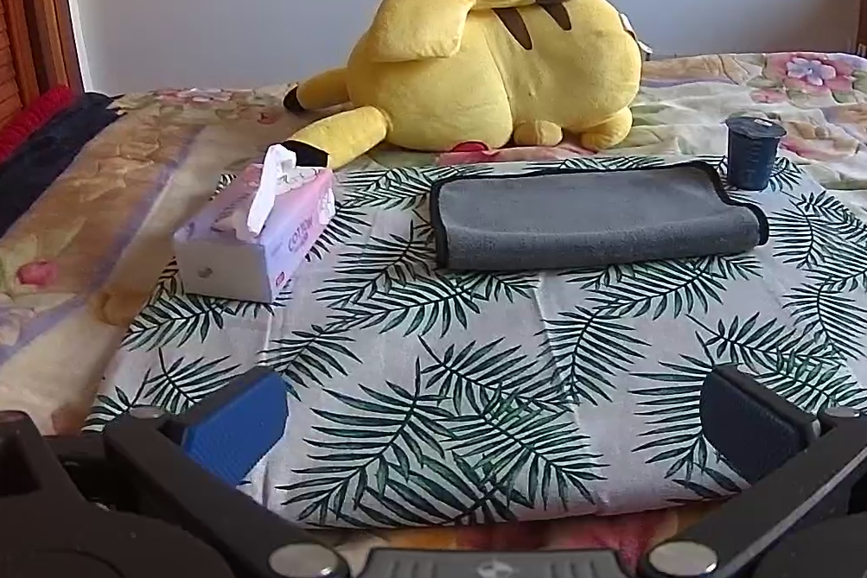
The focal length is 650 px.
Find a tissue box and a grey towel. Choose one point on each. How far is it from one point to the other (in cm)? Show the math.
Tissue box: pixel (230, 266), depth ≈ 46.8 cm
Grey towel: pixel (542, 219), depth ≈ 57.7 cm
Offset across the image ≈ 25.0 cm
Depth offset = 57.7 - 46.8 = 10.9 cm
Total distance = sqrt(offset across the image^2 + depth offset^2) = sqrt(25.0^2 + 10.9^2) = 27.3 cm
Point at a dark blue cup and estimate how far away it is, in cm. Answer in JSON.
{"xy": [753, 137], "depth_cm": 63.5}
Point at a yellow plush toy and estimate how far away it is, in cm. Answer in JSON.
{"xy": [455, 60], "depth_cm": 76.2}
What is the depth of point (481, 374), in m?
0.410
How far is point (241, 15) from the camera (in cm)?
167.8
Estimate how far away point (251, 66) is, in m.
1.758
